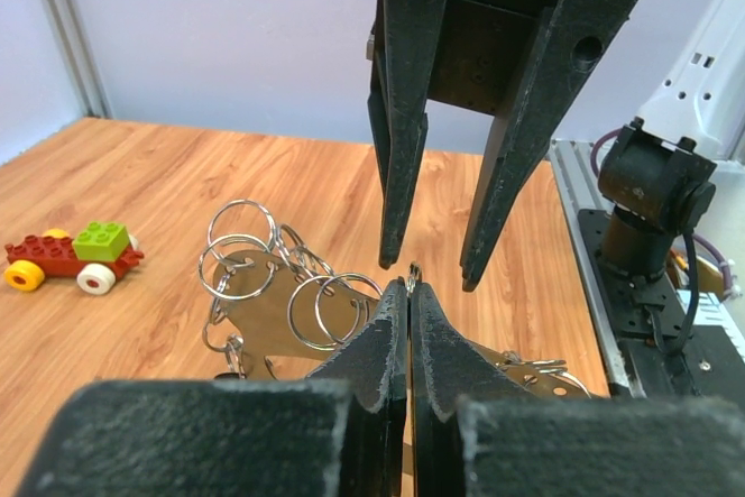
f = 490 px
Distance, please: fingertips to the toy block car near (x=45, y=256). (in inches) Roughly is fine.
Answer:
It's 17 inches.
